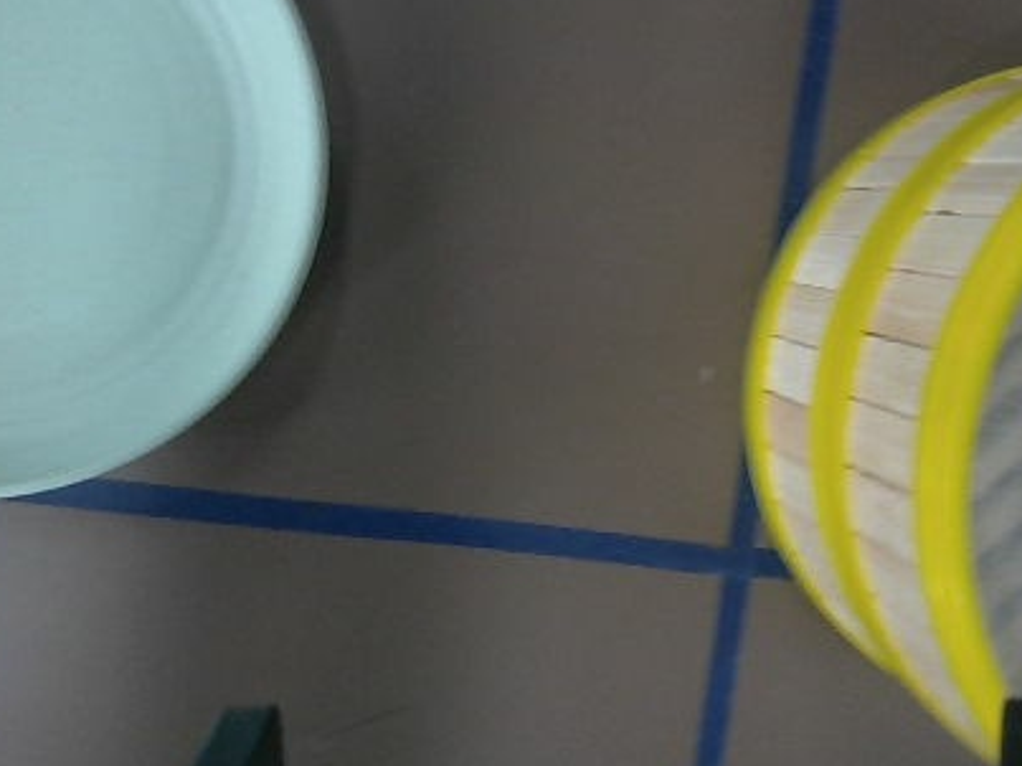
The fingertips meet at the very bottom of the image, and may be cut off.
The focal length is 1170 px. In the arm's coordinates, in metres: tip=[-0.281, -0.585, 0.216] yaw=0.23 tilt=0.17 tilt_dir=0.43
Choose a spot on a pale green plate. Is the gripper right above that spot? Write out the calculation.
Pale green plate: pixel (24, 128)
Going straight down, the gripper lands at: (466, 440)
Error right in the picture ≈ -0.129 m
Error up in the picture ≈ 0.099 m
Picture right, in the arm's axes = (cos(yaw), sin(yaw)) = (cos(0.23), sin(0.23)) = (0.974, 0.228)
Picture up, in the arm's axes = (-sin(yaw), cos(yaw)) = (-0.228, 0.974)
Move = error right · picture right + error up · picture up = -0.129 · (0.974, 0.228) + 0.099 · (-0.228, 0.974) = (-0.148, 0.067) m
Goal = tip + move = (-0.281, -0.585) + (-0.148, 0.067) = (-0.429, -0.518) m
Length of the move = √((-0.148)² + 0.067²) = 0.162 m
Lined up (within 0.02 m)? 0.162 ≥ 0.02, so no
